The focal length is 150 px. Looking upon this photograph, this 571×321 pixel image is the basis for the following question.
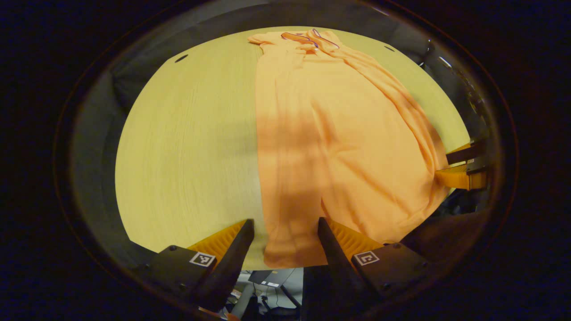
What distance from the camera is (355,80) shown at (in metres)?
0.192

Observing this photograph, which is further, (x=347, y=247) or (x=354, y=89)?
(x=354, y=89)

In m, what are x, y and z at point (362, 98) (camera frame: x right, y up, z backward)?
(0.120, 0.117, -0.180)

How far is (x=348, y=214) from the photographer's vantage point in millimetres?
144

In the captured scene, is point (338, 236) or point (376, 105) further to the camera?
point (376, 105)

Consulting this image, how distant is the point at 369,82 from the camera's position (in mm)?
192

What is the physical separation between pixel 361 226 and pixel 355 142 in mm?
117

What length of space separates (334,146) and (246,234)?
0.143 meters

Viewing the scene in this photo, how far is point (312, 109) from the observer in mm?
171

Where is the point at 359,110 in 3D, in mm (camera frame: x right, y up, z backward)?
(106, 87, -174)

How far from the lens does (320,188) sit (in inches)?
5.91

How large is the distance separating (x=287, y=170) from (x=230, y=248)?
0.104 m

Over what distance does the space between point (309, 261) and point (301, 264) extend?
0.010 meters

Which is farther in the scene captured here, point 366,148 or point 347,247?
point 366,148

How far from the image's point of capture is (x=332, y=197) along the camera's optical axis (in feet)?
0.486

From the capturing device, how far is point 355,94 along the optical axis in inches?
7.16

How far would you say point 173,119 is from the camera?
0.175m
